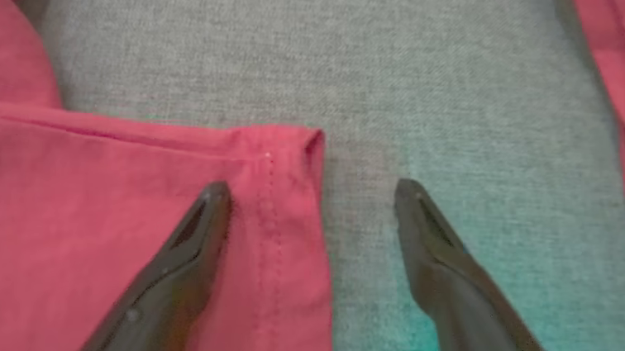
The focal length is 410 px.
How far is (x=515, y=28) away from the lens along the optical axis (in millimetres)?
126

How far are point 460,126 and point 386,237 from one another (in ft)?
0.126

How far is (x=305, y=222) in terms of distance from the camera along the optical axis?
0.098 meters

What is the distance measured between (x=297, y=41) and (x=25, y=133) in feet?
0.251

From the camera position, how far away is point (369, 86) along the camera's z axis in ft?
0.384

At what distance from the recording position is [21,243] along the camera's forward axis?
3.65 inches

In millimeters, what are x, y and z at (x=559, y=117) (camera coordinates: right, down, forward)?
(70, -17, 116)

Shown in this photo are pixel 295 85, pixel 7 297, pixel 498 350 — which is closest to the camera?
pixel 498 350

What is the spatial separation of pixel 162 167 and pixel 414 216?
0.206 feet

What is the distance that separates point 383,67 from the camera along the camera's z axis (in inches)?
4.71

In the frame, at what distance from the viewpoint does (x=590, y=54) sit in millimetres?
124

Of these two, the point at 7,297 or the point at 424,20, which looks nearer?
the point at 7,297

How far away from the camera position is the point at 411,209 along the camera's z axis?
3.69 inches

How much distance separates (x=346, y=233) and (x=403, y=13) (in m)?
0.073

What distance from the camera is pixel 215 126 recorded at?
0.111 meters

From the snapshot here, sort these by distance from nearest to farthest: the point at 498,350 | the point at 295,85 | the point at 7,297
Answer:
the point at 498,350, the point at 7,297, the point at 295,85

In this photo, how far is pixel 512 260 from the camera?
0.102 m

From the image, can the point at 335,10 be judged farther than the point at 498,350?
Yes

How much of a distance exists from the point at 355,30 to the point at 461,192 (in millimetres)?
58

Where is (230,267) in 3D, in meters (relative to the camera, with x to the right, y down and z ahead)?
(-0.019, 0.022, 0.095)

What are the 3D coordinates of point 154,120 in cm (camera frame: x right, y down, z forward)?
(-4.4, -1.5, 11.1)

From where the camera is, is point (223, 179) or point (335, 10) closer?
point (223, 179)
